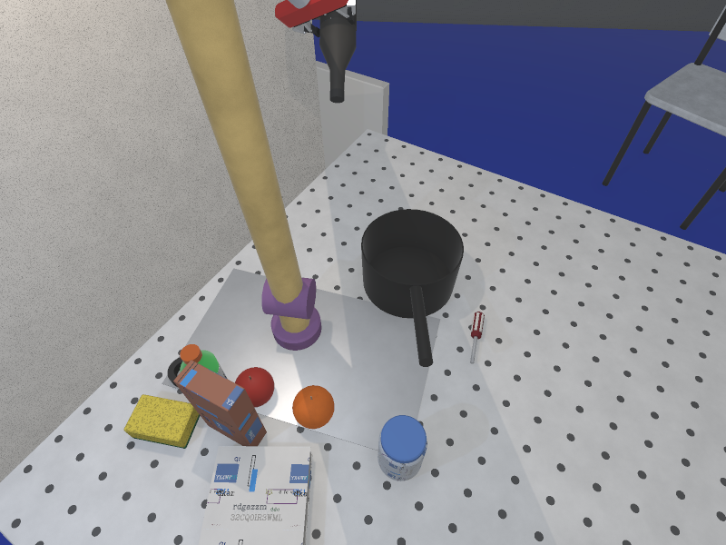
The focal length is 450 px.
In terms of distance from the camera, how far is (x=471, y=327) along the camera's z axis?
34.55 inches

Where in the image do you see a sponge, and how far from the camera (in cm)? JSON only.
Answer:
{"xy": [162, 421], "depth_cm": 73.7}

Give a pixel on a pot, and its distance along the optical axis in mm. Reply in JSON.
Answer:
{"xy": [411, 260], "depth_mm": 994}

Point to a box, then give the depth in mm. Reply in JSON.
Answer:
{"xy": [221, 404], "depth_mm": 608}

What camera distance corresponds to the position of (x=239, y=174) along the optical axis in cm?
51.8

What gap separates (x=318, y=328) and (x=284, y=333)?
0.064 m

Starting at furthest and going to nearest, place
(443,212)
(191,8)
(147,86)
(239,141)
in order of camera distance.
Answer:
(443,212) > (147,86) > (239,141) > (191,8)

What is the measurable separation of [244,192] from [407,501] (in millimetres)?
525

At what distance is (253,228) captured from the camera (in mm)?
602

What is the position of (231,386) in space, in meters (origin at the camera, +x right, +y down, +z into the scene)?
(-0.183, 0.159, 0.625)

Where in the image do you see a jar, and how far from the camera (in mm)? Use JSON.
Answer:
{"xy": [401, 448], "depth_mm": 642}

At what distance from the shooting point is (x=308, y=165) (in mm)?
1455

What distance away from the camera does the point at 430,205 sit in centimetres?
111.1

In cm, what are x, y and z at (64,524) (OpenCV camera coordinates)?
(-45.3, 38.3, 67.9)

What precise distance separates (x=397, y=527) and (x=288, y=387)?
0.960 ft

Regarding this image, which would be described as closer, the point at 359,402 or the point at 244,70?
the point at 244,70

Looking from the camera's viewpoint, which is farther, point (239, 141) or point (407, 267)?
point (407, 267)

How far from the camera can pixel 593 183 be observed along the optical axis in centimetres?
215.0

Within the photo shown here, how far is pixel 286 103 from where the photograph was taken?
1.229 meters

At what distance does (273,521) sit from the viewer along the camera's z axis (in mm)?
648

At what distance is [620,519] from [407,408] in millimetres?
358
